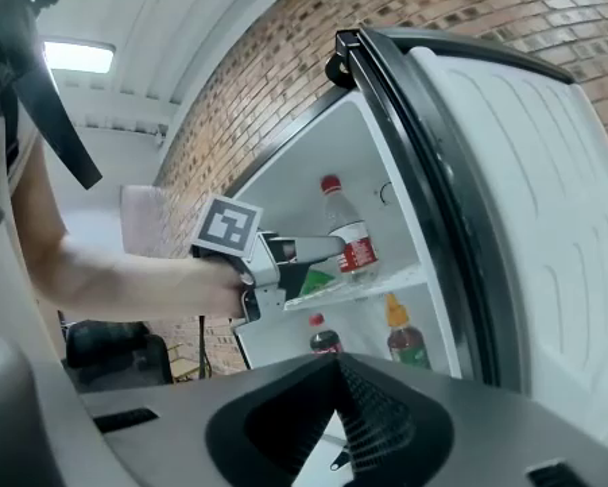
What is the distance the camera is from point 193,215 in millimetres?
1276

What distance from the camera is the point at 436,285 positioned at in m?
0.141

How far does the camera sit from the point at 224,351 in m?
1.238

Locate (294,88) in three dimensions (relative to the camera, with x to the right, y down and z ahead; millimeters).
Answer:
(-53, -585, 674)

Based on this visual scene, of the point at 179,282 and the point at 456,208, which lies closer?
the point at 456,208

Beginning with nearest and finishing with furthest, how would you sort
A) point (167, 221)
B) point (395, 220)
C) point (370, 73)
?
1. point (370, 73)
2. point (395, 220)
3. point (167, 221)

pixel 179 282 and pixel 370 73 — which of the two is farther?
pixel 179 282

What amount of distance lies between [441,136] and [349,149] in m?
0.180

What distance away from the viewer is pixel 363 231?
0.293 metres

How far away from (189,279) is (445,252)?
0.226m

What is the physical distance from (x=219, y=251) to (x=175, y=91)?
1853mm

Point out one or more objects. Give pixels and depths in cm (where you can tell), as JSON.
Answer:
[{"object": "orange pointed cap", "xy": [398, 313], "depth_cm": 26.1}, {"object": "open fridge door", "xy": [545, 216]}, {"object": "red cap", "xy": [317, 320], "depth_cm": 38.1}]

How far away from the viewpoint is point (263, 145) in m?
0.795

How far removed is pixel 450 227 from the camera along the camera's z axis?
9.7 centimetres

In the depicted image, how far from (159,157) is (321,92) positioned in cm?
185.7

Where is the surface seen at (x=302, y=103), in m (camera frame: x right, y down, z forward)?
(-0.019, -0.501, 0.654)

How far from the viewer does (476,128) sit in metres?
0.089

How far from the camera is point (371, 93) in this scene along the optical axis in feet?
0.392
